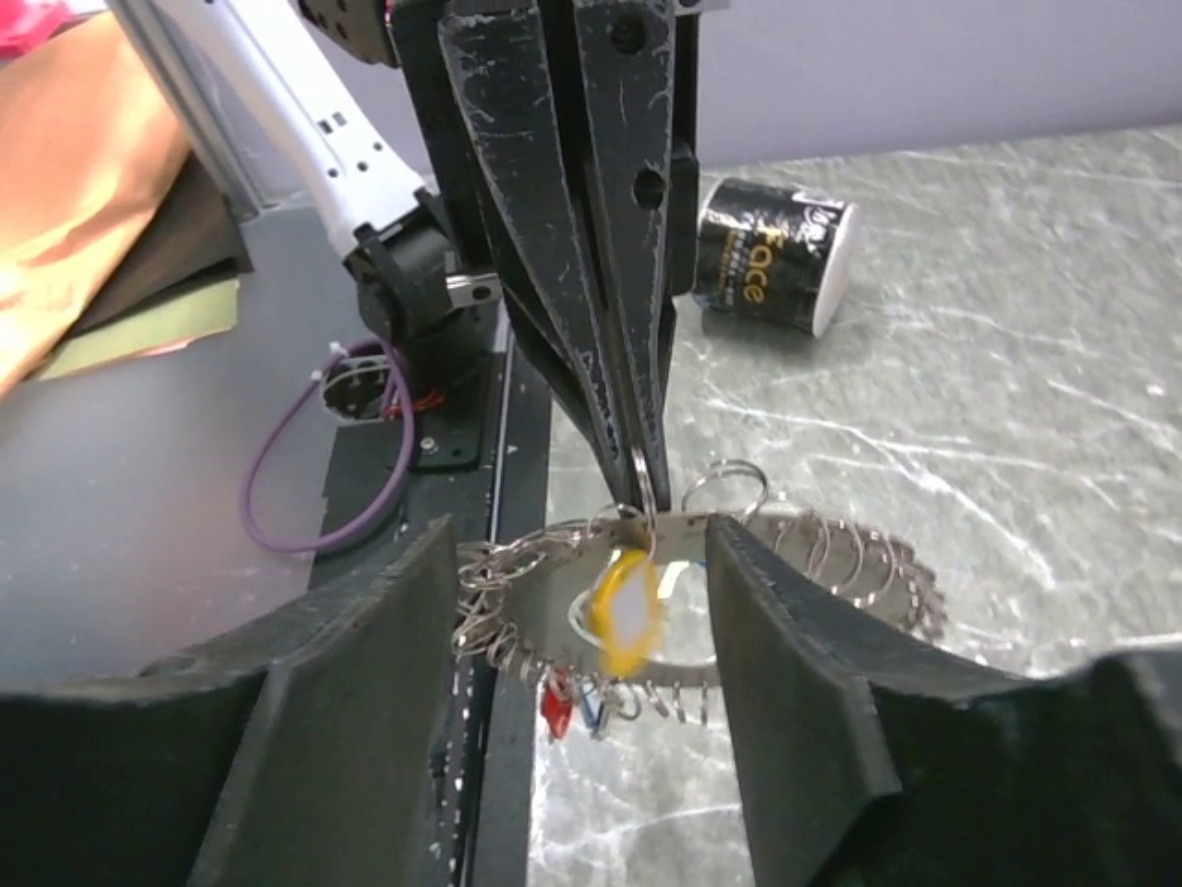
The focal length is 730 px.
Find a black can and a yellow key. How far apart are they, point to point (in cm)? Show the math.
Black can: at (772, 244), depth ≈ 51.2 cm
Yellow key: at (625, 608), depth ≈ 19.4 cm
Gap in the image plane ≈ 21.5 cm
Depth gap = 51.2 − 19.4 = 31.8 cm
Distance = √(gap in the image plane² + depth gap²) = √(21.5² + 31.8²) = 38.4 cm
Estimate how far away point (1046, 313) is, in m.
0.562
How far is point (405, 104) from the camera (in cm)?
72.8
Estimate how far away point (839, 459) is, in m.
0.501
